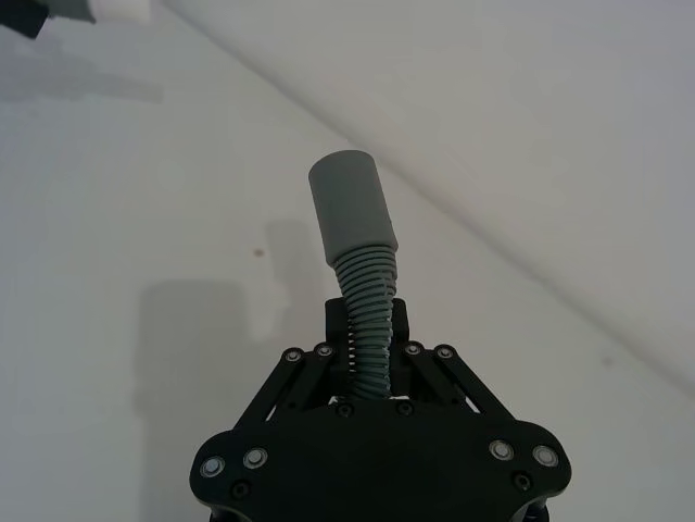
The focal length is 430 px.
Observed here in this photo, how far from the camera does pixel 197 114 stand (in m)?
0.310

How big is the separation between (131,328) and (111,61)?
0.220 metres

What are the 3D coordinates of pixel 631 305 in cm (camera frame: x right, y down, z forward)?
(23.3, 3.6, 34.9)

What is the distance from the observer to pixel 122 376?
0.199 m

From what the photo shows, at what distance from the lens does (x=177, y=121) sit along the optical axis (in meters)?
0.300

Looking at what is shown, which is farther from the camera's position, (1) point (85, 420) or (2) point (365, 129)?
(2) point (365, 129)

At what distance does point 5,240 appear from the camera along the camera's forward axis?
0.712 ft

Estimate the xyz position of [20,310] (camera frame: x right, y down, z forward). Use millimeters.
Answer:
(-157, 24, 201)

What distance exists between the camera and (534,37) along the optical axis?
0.330m

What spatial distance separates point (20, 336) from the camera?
19.5 centimetres

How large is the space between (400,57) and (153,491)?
1.236ft

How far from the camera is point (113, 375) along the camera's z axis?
198 millimetres

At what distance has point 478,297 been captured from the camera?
11.85 inches

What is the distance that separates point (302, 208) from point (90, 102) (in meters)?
0.160

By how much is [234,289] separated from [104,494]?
110 millimetres

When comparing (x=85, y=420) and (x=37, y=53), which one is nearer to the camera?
(x=85, y=420)

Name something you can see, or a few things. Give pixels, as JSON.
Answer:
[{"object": "wide cuff", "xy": [350, 210]}]
